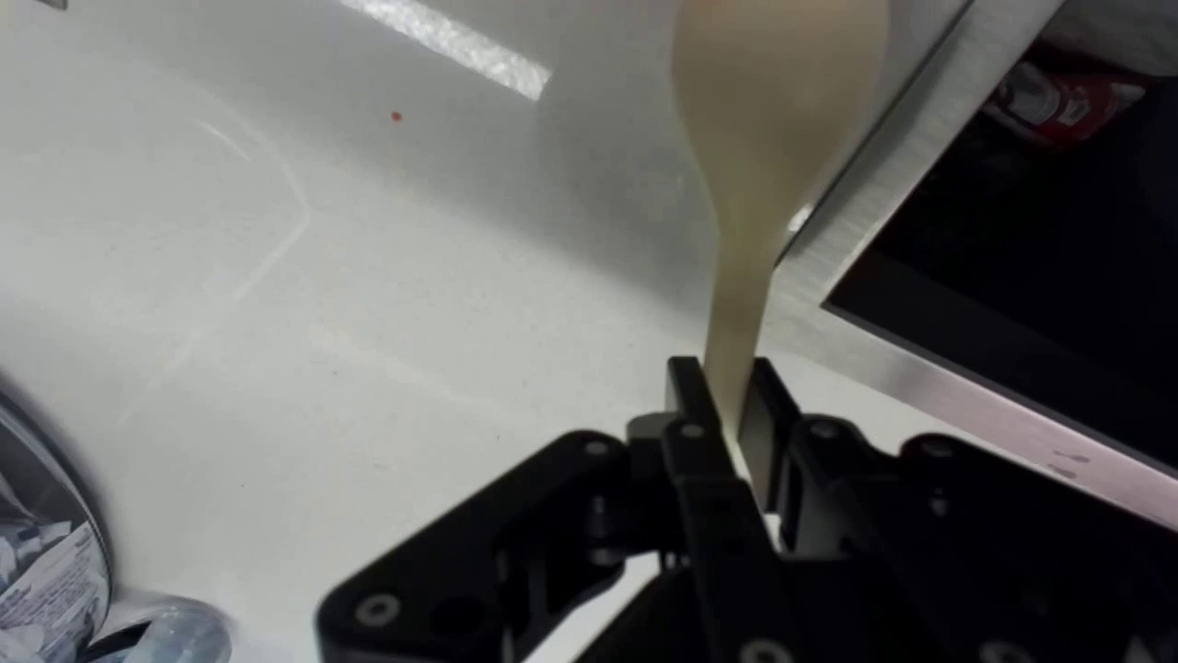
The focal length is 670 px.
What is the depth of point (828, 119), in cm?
15.3
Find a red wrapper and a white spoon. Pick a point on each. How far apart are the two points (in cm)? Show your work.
Red wrapper: pixel (1064, 107), depth: about 40.6 cm
White spoon: pixel (777, 100), depth: about 15.2 cm
Offset across the image: about 25.6 cm
Depth offset = 40.6 - 15.2 = 25.4 cm
Total distance = sqrt(offset across the image^2 + depth offset^2) = sqrt(25.6^2 + 25.4^2) = 36.1 cm
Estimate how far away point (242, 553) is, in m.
0.27
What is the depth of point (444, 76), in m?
0.16
